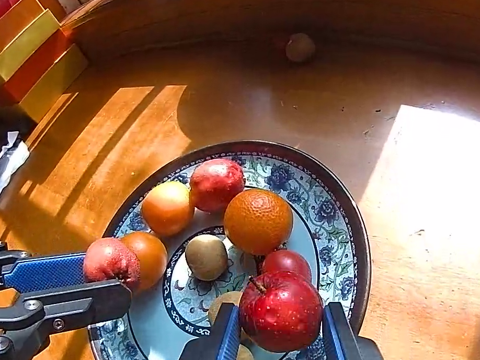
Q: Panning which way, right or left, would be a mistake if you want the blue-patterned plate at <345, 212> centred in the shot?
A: Left.
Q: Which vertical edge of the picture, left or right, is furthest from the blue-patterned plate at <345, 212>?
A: Left.
